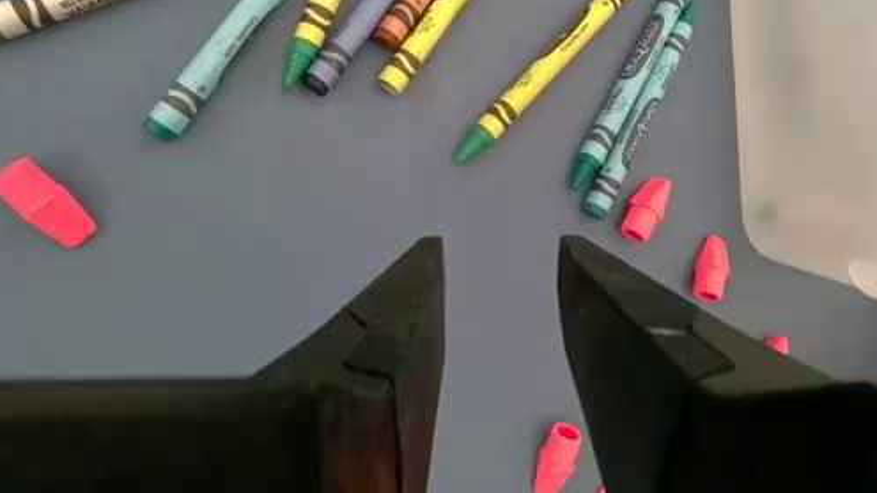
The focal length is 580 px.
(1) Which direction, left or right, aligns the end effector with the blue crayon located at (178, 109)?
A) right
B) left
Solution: B) left
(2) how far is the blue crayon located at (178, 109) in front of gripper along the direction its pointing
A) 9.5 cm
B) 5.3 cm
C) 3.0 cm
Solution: B) 5.3 cm
